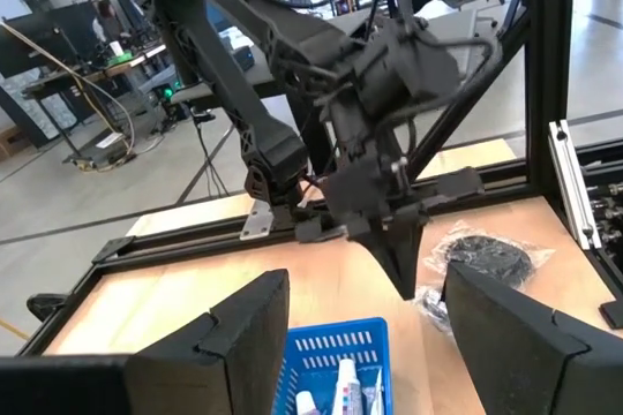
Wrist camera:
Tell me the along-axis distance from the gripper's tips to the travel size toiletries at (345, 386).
approximately 6.4 in
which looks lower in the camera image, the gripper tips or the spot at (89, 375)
the spot at (89, 375)
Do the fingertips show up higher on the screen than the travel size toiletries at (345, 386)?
yes
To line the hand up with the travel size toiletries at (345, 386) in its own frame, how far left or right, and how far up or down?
0.1 in to the right, then 8.1 in down
